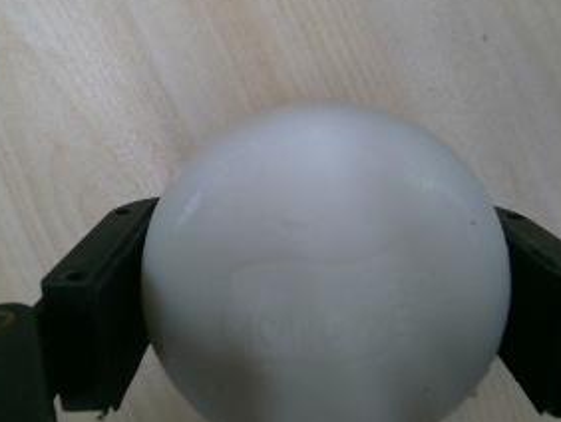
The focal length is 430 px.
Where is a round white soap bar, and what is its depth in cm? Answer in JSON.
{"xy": [325, 259], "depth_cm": 6.6}
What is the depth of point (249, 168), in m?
0.068
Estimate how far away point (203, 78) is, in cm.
11.9
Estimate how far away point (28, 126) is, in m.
0.123
